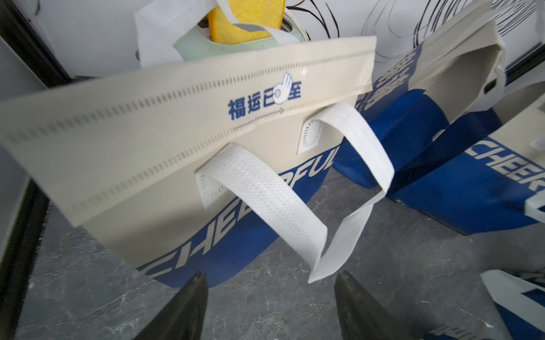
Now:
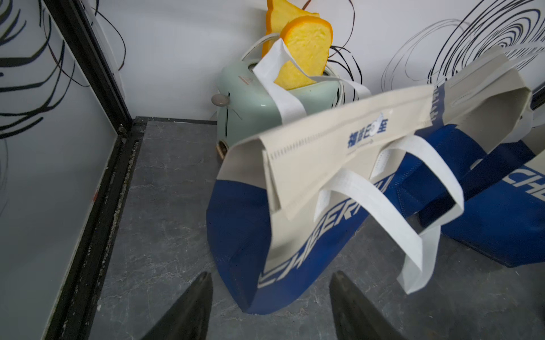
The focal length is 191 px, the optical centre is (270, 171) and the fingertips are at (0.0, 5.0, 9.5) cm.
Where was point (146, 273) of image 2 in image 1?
[84, 250]
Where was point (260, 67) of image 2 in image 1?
[157, 10]
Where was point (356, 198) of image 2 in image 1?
[231, 185]
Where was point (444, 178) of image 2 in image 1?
[370, 156]
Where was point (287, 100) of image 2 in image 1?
[163, 52]
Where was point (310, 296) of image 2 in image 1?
[262, 267]
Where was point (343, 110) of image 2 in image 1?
[200, 67]
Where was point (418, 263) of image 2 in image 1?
[315, 252]
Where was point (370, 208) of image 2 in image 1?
[249, 198]
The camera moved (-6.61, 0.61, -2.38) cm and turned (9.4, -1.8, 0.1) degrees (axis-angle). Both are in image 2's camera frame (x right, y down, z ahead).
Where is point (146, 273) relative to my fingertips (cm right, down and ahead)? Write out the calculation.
In image 1: (84, 250)
Lens distortion: small
Corrected for the turn = (84, 250) rotated by (-9.4, 1.8, -0.1) degrees = (80, 287)
Shift in x = 80 − 146 = -66 px
Pixels from centre = 80 − 270 = -190 px
Depth = (focal length × move right − pixels from centre × move ahead) ÷ shift = (191 × (-6.61) − (-190) × (-2.38)) ÷ (-66) = (-1262.51 − 452.2) ÷ (-66) = -1714.71 ÷ (-66) = 26.0 cm
Right of the camera ≈ -17.1 cm
Down from the camera ≈ 13.1 cm
From the fingertips = (right, down, depth) − fingertips = (-17.1, 13.1, 26.0) − (0.0, 5.0, 9.5) = (-17.1, 8.1, 16.5) cm
If I closed now, would that point be between the fingertips? no
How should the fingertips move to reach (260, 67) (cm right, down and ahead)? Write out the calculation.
In image 1: (157, 10)
Lens distortion: small
Corrected for the turn = (157, 10) rotated by (-9.4, 1.8, -0.1) degrees = (176, 60)
Shift in x = 176 − 260 = -84 px
Pixels from centre = 176 − 270 = -94 px
Depth = (focal length × move right − pixels from centre × move ahead) ÷ shift = (191 × (-6.61) − (-94) × (-2.38)) ÷ (-84) = (-1262.51 − 223.72) ÷ (-84) = -1486.23 ÷ (-84) = 17.7 cm
Right of the camera ≈ -1.0 cm
Down from the camera ≈ -9.2 cm
From the fingertips = (right, down, depth) − fingertips = (-1.0, -9.2, 17.7) − (0.0, 5.0, 9.5) = (-1.0, -14.2, 8.2) cm
If I closed now, would that point be between the fingertips? no
